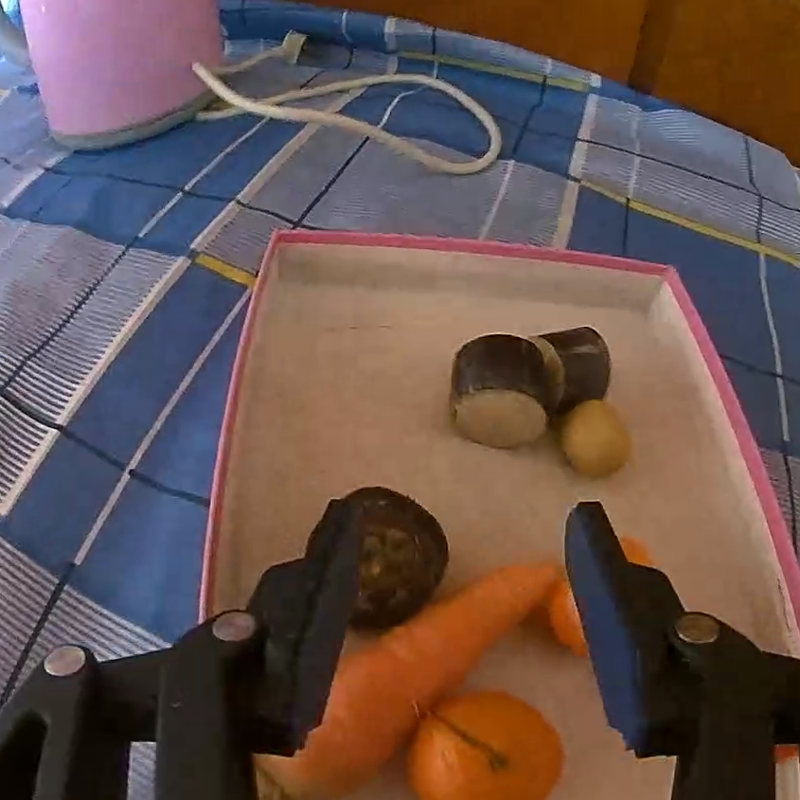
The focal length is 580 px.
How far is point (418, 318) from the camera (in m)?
0.253
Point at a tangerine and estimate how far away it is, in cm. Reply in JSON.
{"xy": [487, 756], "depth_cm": 11.8}
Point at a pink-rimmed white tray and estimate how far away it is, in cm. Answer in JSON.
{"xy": [735, 425], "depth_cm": 21.2}
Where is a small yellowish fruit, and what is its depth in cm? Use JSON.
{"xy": [595, 437], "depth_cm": 20.6}
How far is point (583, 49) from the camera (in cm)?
42.1
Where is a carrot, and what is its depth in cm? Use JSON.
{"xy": [411, 660], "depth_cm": 14.0}
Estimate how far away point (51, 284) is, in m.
0.241
